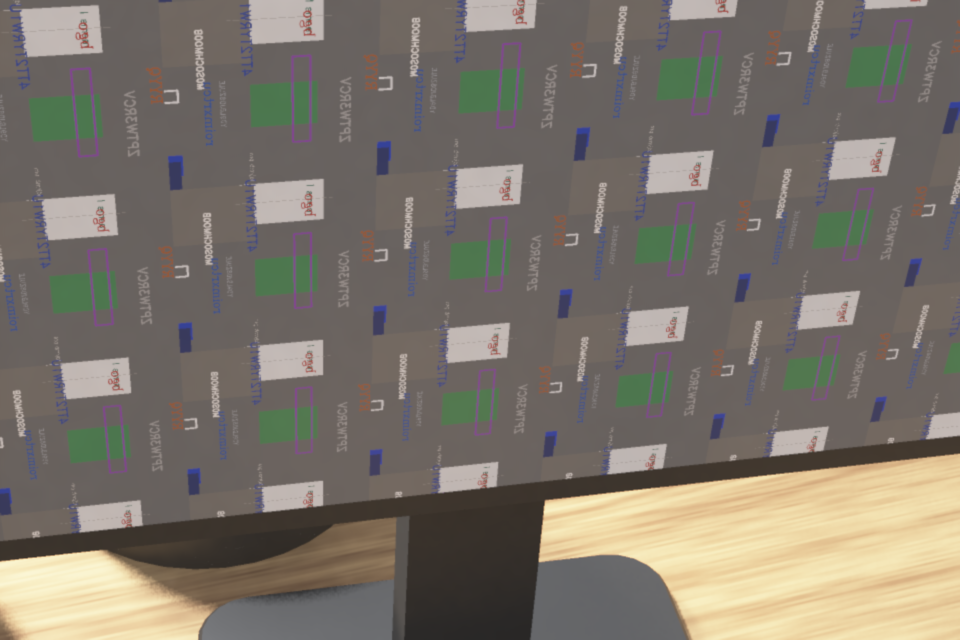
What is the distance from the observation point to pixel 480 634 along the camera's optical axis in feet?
2.459

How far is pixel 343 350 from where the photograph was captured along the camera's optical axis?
62.6 centimetres

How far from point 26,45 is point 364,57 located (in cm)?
10.2

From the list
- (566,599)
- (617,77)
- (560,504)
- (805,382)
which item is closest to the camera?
(617,77)

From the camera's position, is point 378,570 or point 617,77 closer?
point 617,77

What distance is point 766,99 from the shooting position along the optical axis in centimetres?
59.9

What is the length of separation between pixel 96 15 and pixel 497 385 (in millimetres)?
207

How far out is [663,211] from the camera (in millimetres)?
619

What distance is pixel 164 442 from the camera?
635mm

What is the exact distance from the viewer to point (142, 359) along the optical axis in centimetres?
61.0

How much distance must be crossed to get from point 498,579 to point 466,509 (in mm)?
45

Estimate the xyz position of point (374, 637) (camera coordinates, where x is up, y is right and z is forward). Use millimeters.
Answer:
(-143, -47, 801)

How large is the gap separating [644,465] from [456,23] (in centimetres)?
21.6

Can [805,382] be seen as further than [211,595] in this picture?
No

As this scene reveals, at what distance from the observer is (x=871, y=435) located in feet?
2.334

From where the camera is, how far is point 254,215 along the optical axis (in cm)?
58.3

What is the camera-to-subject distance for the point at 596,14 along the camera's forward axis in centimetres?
56.5

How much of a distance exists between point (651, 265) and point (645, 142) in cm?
5.3

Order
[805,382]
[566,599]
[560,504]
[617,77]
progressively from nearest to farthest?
1. [617,77]
2. [805,382]
3. [566,599]
4. [560,504]

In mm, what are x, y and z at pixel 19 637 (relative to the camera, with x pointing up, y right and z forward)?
(-143, -208, 803)

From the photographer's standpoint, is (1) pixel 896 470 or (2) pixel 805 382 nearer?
(2) pixel 805 382

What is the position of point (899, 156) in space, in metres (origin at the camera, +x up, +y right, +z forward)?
(0.058, 0.148, 0.627)

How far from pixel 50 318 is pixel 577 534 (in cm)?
35.8
